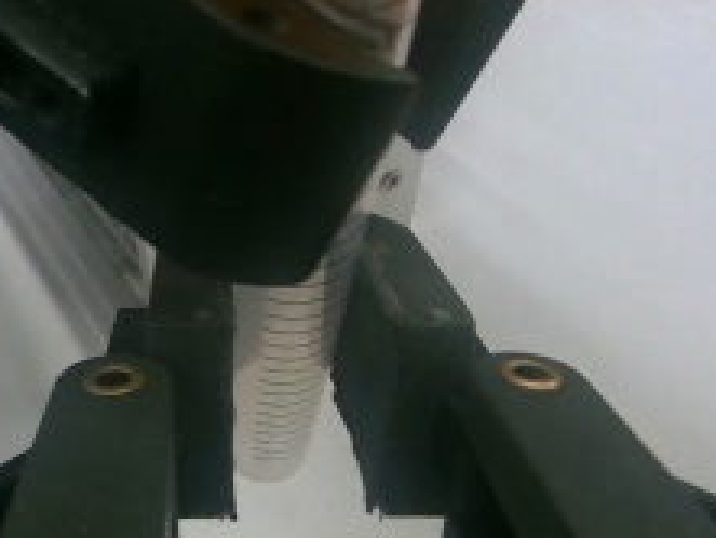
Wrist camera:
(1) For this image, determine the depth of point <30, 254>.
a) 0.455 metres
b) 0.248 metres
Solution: b
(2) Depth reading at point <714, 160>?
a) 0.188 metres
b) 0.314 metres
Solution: b
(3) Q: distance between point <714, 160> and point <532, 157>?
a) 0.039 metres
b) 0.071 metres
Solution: b
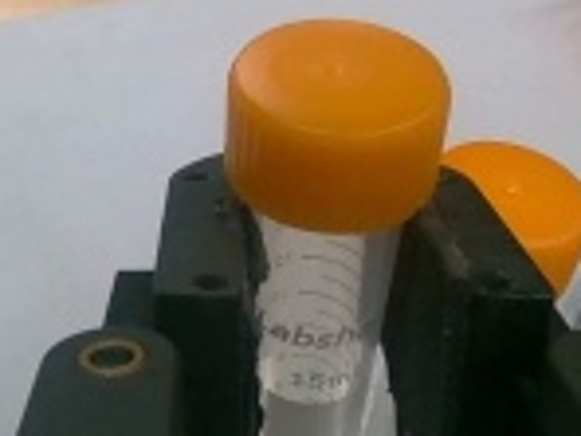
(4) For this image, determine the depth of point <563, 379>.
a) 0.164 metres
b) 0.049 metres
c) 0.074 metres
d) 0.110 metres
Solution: c
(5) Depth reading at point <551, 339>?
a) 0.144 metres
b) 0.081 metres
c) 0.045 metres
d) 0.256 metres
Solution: b
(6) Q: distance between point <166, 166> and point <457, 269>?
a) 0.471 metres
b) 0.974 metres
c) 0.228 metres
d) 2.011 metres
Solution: c
